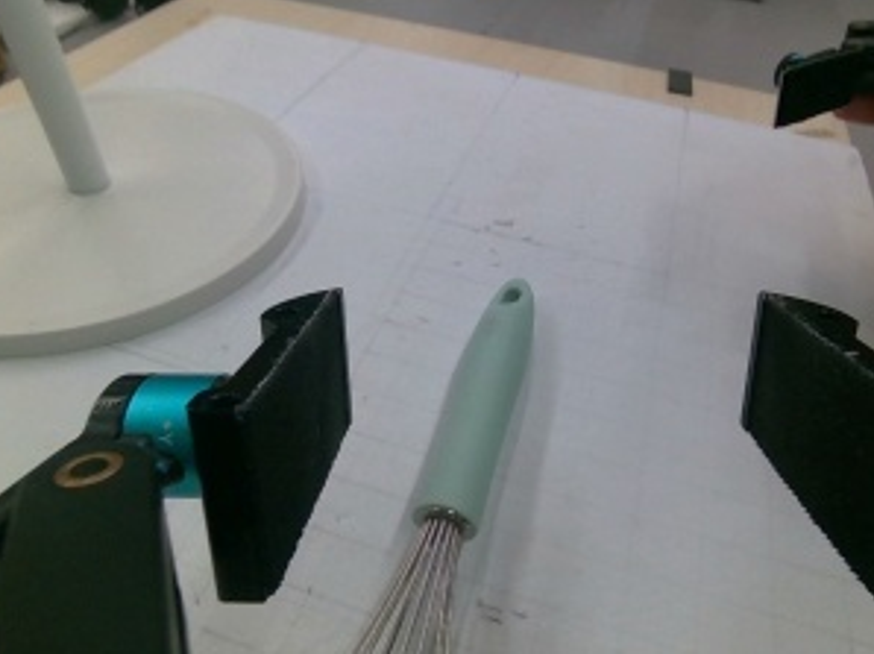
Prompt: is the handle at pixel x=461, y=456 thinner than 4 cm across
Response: yes

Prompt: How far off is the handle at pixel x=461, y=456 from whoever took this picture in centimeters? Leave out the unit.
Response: 20.8

